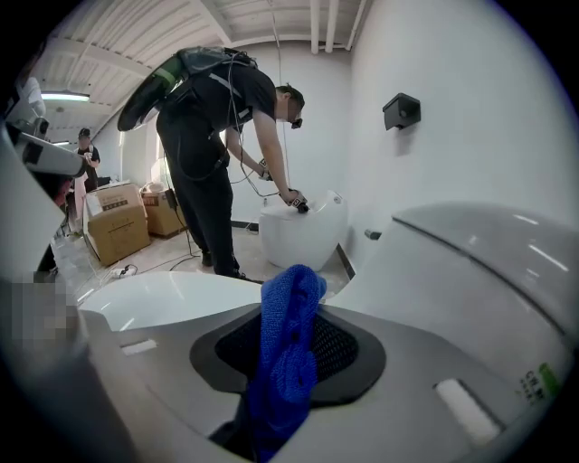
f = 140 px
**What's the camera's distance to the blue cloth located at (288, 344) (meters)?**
0.077 m

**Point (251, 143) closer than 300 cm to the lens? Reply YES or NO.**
YES

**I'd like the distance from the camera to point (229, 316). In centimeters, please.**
7.2 cm

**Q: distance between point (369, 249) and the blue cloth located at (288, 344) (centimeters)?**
86.4 cm

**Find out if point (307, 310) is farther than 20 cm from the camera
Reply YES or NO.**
NO

